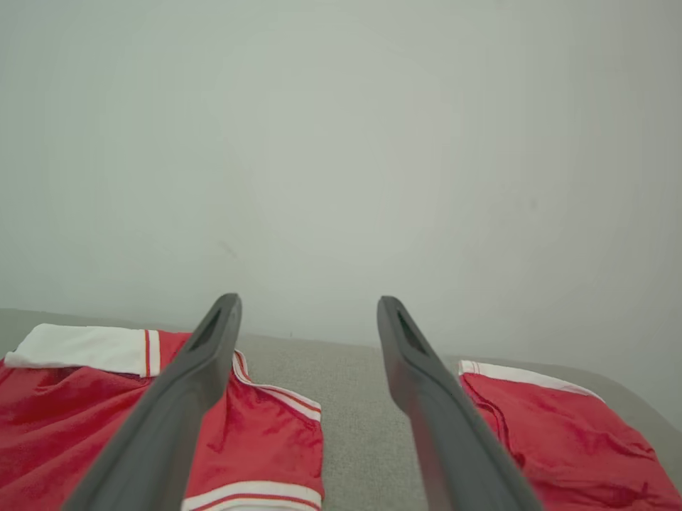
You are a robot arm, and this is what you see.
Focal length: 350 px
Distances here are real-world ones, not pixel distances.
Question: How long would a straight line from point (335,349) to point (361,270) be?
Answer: 22.3 centimeters.

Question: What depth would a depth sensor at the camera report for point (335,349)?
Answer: 47.6 centimeters.

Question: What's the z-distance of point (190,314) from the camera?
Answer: 72.1 centimeters.

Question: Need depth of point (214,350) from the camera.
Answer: 8.3 centimeters.

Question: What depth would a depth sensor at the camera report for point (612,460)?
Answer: 27.1 centimeters.

